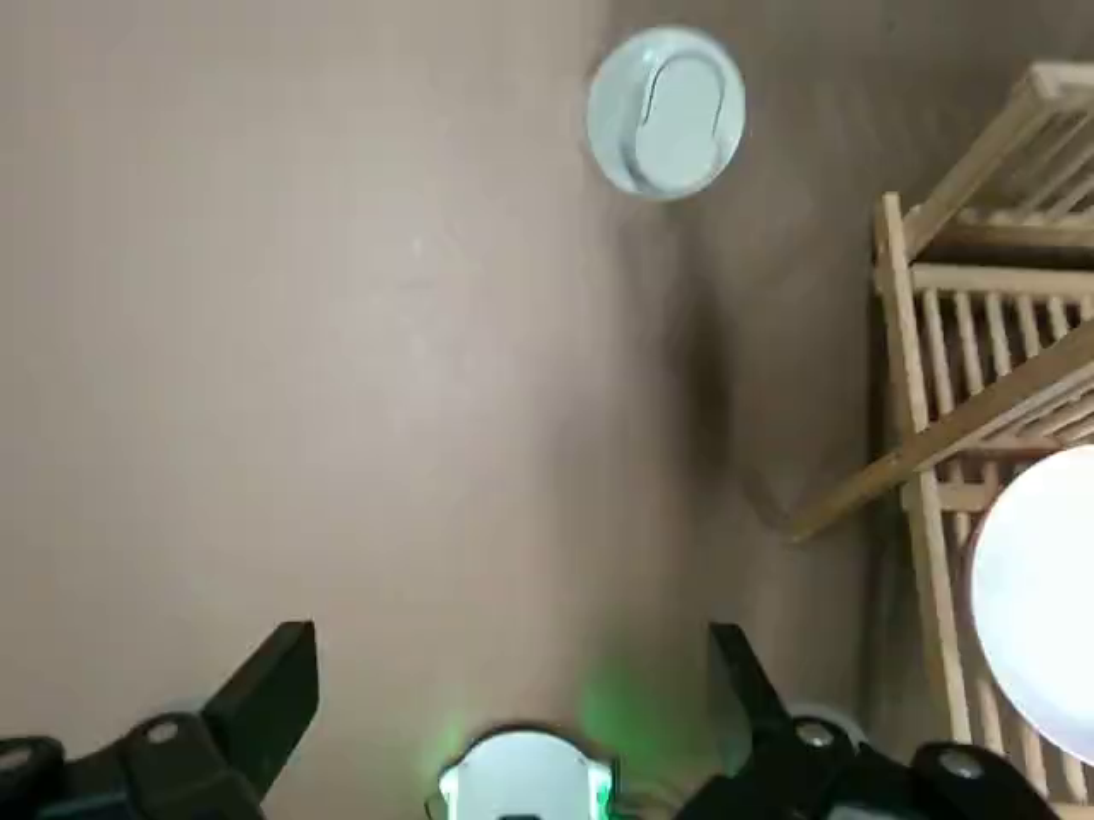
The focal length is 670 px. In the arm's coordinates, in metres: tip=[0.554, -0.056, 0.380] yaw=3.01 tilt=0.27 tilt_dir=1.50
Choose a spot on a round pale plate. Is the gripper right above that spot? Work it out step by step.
Round pale plate: pixel (1031, 585)
Going straight down, the gripper lands at: (538, 291)
Offset right in the picture ~ 0.296 m
Offset up in the picture ~ -0.138 m
Picture right, in the arm's axes = (cos(yaw), sin(yaw)) = (cos(3.01), sin(3.01)) = (-0.991, 0.131)
Picture up, in the arm's axes = (-sin(yaw), cos(yaw)) = (-0.131, -0.991)
Move = offset right * picture right + offset up * picture up = 0.296 * (-0.991, 0.131) + (-0.138) * (-0.131, -0.991) = (-0.275, 0.176) m
Target = tip + move = (0.554, -0.056) + (-0.275, 0.176) = (0.279, 0.120) m
Distance to move = sqrt((-0.275)**2 + 0.176**2) = 0.326 m
Lined up (within 0.02 m)? 0.326 >= 0.02, so no
